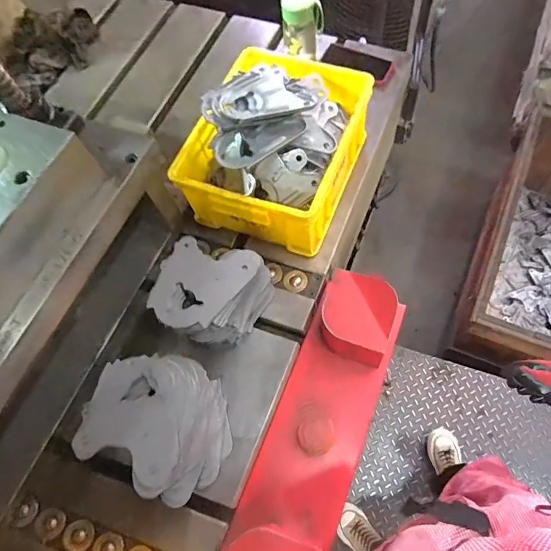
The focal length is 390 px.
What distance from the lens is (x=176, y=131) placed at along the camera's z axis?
0.99 meters

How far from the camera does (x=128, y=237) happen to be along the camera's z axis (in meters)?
0.76

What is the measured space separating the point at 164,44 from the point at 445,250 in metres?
1.61

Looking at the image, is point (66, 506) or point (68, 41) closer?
point (66, 506)

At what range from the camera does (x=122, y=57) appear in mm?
1117

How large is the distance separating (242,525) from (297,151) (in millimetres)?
613

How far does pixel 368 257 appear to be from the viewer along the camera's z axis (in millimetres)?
2236

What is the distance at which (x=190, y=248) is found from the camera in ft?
2.06

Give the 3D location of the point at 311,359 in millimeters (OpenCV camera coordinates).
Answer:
(66, 149, 658)

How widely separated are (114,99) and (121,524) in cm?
91.2

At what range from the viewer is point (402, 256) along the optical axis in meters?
2.18

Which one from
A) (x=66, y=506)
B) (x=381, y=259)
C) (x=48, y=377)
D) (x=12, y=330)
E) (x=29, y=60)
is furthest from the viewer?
(x=381, y=259)

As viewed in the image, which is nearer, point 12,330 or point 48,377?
point 12,330

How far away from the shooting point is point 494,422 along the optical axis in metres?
1.27

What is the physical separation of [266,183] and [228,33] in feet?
2.06

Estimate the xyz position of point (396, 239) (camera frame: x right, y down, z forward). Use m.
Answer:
(0.707, -0.193, 2.187)

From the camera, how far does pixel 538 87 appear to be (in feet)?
6.77

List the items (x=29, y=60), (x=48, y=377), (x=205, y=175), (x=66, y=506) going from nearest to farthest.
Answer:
(x=66, y=506) → (x=48, y=377) → (x=205, y=175) → (x=29, y=60)

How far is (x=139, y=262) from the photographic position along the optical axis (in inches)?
30.62

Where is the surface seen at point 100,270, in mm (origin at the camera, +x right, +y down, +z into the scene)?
(-297, 0, 729)

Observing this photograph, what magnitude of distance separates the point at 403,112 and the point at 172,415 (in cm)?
95.3

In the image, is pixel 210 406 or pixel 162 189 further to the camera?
pixel 162 189

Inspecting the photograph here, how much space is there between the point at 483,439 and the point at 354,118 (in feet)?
3.82
